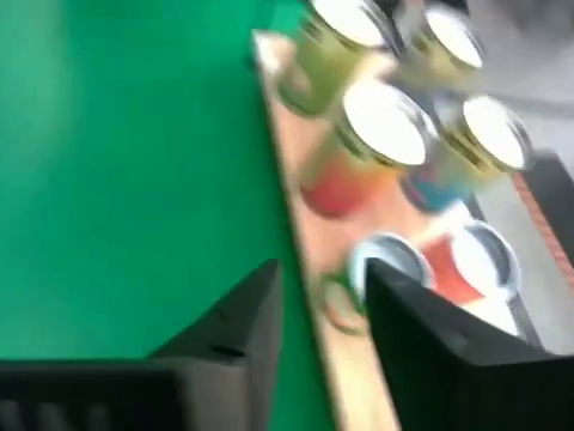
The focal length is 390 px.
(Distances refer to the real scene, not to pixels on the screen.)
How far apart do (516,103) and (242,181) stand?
2.501 metres

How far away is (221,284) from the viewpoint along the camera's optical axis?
325 mm

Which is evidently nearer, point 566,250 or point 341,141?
point 341,141

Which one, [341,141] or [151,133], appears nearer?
[341,141]

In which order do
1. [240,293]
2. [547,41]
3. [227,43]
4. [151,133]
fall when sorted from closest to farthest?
[240,293] < [151,133] < [227,43] < [547,41]

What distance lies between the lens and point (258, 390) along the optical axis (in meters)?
0.072

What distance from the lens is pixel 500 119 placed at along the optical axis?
32.9 cm

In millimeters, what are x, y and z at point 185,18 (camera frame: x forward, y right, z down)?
(447, -116, -227)

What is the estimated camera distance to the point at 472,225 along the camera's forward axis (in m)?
0.316

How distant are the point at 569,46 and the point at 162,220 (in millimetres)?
3722

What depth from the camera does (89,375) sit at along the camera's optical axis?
35 mm

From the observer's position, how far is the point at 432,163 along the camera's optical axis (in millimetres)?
344

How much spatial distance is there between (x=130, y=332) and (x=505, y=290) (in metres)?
0.283

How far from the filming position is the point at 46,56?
0.360m

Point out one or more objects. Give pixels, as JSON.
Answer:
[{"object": "shelf board", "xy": [303, 259]}]

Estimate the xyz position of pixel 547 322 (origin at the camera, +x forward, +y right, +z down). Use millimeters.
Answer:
(1606, 1099, 452)

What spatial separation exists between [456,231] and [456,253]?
1.9 centimetres

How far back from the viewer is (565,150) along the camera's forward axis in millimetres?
2297
